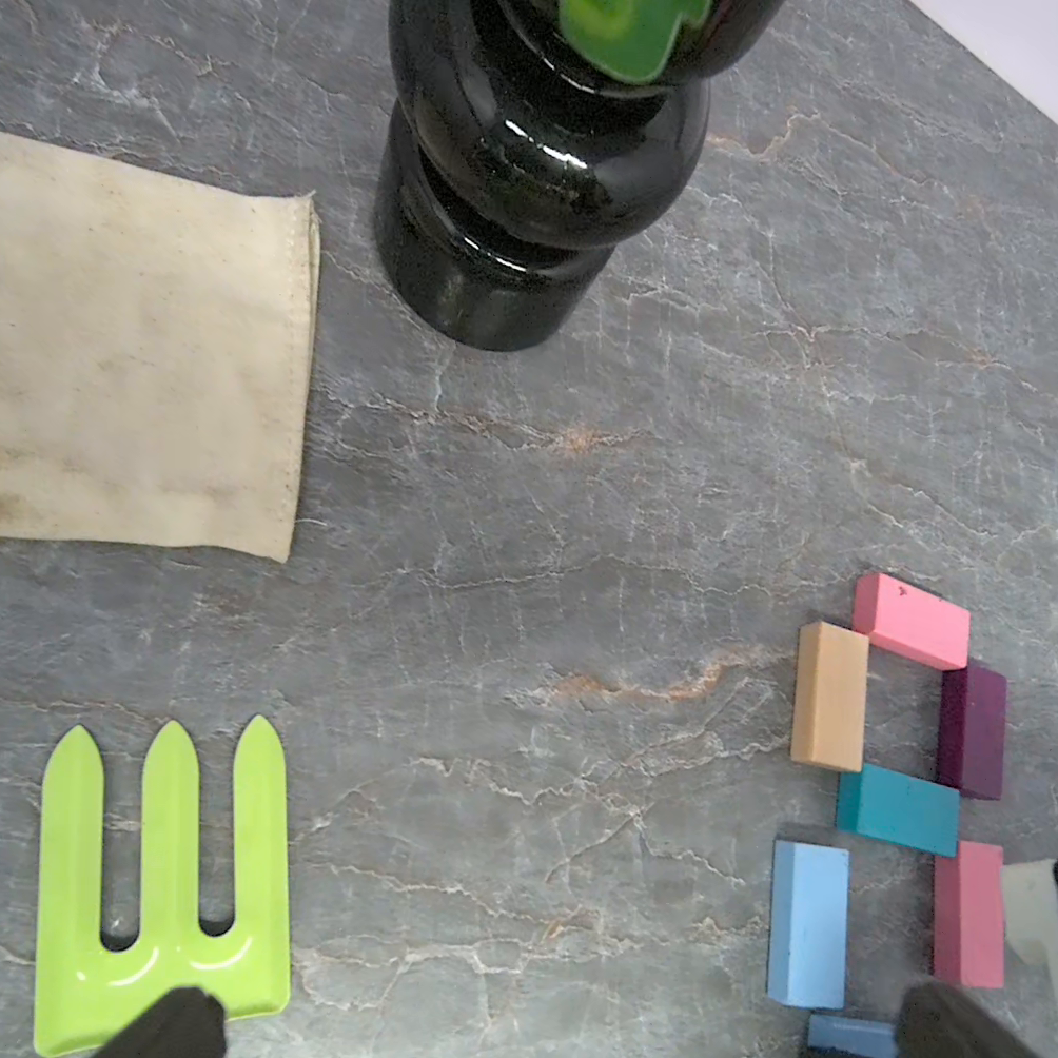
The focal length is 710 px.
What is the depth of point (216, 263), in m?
0.256
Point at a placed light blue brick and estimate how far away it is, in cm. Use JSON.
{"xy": [806, 902], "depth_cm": 29.6}
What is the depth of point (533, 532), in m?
0.291
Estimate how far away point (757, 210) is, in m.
0.365
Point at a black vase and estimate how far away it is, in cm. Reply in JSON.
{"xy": [540, 160], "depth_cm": 20.8}
